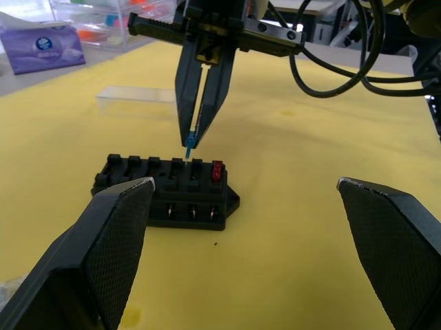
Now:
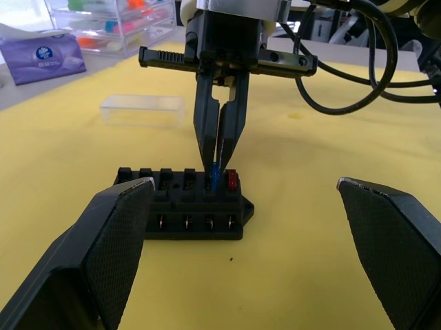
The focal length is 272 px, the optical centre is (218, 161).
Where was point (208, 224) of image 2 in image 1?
[191, 213]
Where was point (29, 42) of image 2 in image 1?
[30, 33]
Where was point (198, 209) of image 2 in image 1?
[182, 198]
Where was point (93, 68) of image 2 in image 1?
[92, 61]
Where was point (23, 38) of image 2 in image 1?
[23, 28]
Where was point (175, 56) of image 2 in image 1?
moved
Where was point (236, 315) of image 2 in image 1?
[212, 301]
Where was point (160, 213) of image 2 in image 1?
hidden
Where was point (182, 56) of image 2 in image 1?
moved
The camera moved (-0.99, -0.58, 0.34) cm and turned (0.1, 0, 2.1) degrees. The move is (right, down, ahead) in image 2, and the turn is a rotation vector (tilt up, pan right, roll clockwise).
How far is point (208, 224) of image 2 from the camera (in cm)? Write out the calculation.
In image 1: (191, 213)
Lens distortion: small
Corrected for the turn = (191, 213) rotated by (-0.1, 0, -2.1) degrees = (193, 214)
Disparity in x = 193 − 208 = -15 px
Pixels from centre = 193 − 218 = -25 px
Depth = (focal length × move right − pixels from centre × move ahead) / disparity = (272 × (-0.99) − (-25) × 0.34) / (-15) = (-269.28 − (-8.5)) / (-15) = -260.78 / (-15) = 17.4 cm
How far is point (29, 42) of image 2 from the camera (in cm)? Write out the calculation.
In image 1: (30, 33)
Lens distortion: small
Corrected for the turn = (30, 33) rotated by (-0.1, 0, -2.1) degrees = (26, 41)
Disparity in x = 26 − 29 = -3 px, too small to triangulate
Depth by eye ≈ 44.3 cm
